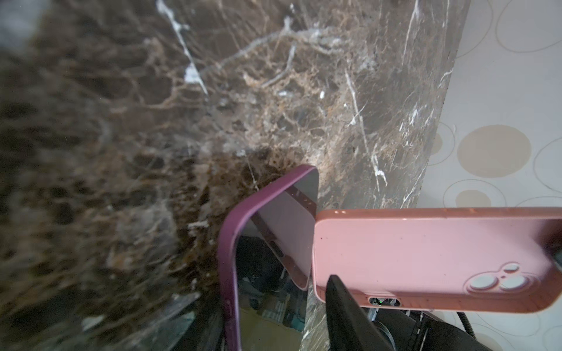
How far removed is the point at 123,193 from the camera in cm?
5.8

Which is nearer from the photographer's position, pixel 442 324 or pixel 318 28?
pixel 318 28

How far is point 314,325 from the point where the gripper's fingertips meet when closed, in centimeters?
13.9

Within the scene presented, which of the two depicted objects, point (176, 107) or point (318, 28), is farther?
point (318, 28)

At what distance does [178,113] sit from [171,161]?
0.01 m

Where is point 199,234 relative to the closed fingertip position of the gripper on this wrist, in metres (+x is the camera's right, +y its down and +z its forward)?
(-0.031, -0.029, -0.015)

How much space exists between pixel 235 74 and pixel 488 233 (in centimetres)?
15.8

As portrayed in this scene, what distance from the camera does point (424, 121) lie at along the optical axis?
31.3 cm

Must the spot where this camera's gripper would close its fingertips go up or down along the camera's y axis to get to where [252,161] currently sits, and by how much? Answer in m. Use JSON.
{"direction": "up", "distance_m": 0.057}

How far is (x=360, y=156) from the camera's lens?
0.564 feet

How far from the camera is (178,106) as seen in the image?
63 mm

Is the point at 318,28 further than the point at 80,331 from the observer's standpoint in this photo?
Yes

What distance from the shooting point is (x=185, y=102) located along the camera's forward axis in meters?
0.06

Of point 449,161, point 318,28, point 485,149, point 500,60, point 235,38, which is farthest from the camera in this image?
point 449,161

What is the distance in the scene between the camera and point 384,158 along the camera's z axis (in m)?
0.22

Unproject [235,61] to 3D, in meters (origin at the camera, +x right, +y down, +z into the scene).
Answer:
(-0.016, -0.039, 0.072)

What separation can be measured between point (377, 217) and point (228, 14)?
4.71 inches

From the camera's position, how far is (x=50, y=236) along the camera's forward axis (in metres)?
0.05

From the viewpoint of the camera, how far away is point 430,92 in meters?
0.29

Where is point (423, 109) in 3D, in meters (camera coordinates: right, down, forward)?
(0.211, -0.090, 0.286)

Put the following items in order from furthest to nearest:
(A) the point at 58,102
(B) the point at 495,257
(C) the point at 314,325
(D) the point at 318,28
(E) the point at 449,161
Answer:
1. (E) the point at 449,161
2. (C) the point at 314,325
3. (B) the point at 495,257
4. (D) the point at 318,28
5. (A) the point at 58,102

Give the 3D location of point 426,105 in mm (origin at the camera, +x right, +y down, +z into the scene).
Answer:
(223, -99, 295)

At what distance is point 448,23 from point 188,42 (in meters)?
0.37

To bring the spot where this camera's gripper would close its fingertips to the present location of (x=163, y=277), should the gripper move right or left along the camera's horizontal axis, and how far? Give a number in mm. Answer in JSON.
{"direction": "left", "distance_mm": 42}

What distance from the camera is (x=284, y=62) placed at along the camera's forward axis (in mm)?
88

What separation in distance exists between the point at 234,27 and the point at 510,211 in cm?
16.3

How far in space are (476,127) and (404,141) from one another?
0.30 meters
